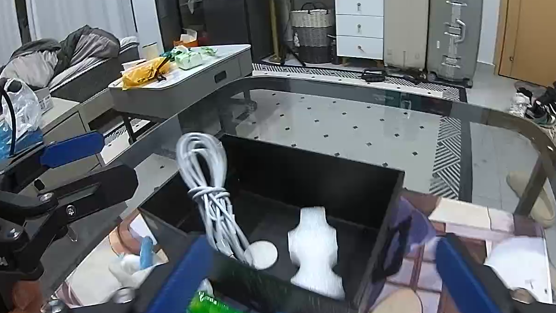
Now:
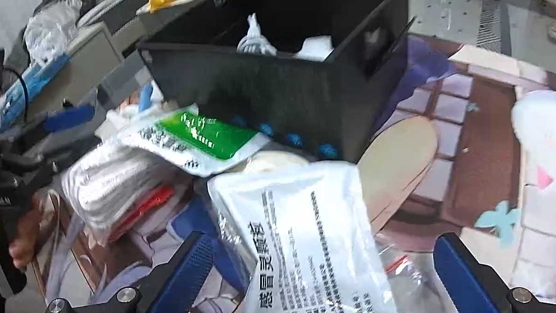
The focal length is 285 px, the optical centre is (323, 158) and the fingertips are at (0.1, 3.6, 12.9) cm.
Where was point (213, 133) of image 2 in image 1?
out of view
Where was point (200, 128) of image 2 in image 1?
out of view
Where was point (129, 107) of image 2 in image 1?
[128, 254]
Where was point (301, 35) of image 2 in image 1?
[294, 198]
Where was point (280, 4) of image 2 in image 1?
[274, 168]
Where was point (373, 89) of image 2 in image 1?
[373, 286]
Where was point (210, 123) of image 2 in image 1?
[234, 312]
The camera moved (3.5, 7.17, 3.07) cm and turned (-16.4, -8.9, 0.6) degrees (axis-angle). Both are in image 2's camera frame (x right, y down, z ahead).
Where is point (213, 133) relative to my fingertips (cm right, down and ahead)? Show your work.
Same point in image 1: out of view, so can't triangulate
Depth by eye ≈ 15.4 cm
Right of the camera ≈ -6.3 cm
Down from the camera ≈ -1.5 cm
Offset = (right, down, depth) - fingertips = (-6.3, -1.5, 15.4) - (0.1, 3.6, 12.9) = (-6.4, -5.1, 2.5) cm
Between the fingers? no
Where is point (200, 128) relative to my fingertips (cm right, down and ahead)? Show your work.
Same point in image 1: out of view, so can't triangulate
Depth by eye ≈ 15.5 cm
Right of the camera ≈ -7.2 cm
Down from the camera ≈ -1.7 cm
Offset = (right, down, depth) - fingertips = (-7.2, -1.7, 15.5) - (0.1, 3.6, 12.9) = (-7.3, -5.3, 2.6) cm
Between the fingers? no
